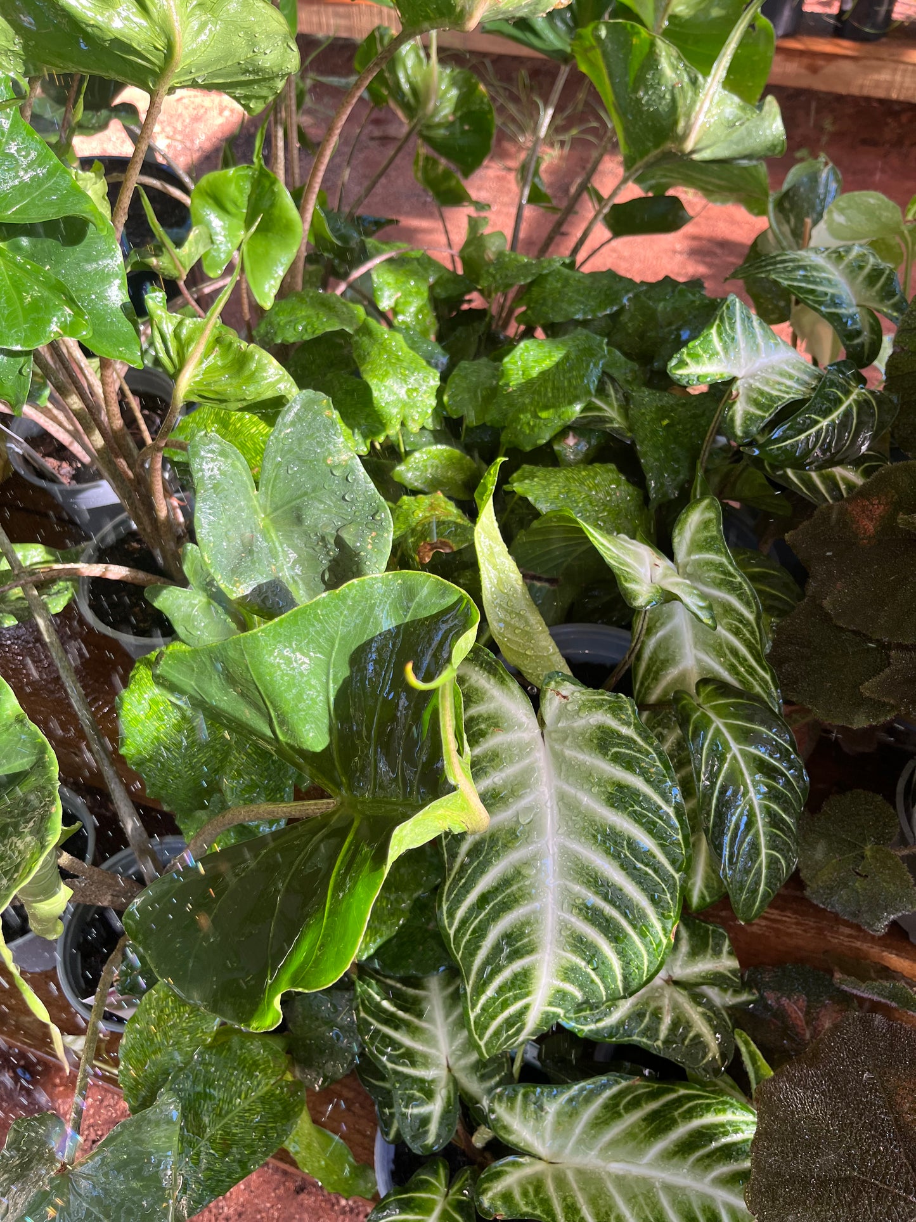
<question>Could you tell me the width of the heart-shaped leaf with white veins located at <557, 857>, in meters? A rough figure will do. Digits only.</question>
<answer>0.11</answer>
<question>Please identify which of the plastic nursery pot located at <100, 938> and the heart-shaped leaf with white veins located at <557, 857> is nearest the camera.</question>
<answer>heart-shaped leaf with white veins</answer>
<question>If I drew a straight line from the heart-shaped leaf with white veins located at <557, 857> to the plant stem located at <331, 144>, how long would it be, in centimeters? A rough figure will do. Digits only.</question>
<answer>42</answer>
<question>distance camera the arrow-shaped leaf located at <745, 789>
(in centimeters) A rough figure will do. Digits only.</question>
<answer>59</answer>
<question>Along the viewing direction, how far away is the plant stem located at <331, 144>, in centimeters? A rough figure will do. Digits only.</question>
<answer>67</answer>
